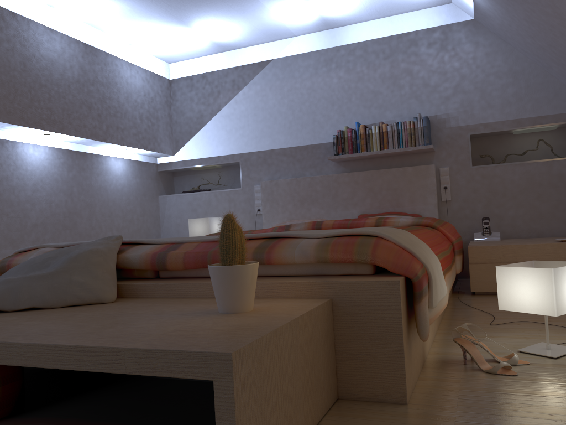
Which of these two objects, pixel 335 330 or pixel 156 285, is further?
pixel 156 285

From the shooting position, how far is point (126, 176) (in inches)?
194

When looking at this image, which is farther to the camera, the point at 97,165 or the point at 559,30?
the point at 97,165

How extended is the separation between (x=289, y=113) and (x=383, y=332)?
363cm

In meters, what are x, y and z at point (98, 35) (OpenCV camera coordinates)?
(-1.64, -1.57, 4.37)

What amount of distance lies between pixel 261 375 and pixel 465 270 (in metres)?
3.57

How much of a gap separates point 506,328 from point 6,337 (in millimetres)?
2037

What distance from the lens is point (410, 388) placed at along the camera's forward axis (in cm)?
147

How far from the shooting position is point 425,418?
1311 millimetres

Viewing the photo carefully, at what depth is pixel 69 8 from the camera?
155 inches

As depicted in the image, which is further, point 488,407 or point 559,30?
point 559,30

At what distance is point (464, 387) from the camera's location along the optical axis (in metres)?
1.53

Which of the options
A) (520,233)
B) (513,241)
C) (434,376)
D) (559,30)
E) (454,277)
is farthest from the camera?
(520,233)

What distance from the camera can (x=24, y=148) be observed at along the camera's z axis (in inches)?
151

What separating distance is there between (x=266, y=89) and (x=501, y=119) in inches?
86.7

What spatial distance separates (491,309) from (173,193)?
12.6 ft

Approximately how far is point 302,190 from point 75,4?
96.3 inches

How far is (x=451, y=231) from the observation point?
3.26 m

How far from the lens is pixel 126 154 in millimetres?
4940

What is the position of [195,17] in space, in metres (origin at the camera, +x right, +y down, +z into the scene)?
(-0.75, -1.68, 4.24)

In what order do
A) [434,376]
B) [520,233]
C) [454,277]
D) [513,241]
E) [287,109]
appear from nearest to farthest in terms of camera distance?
[434,376], [454,277], [513,241], [520,233], [287,109]

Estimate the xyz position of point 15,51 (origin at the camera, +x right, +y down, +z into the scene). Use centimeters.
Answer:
(-194, -117, 356)

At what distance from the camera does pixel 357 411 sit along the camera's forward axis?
1385mm
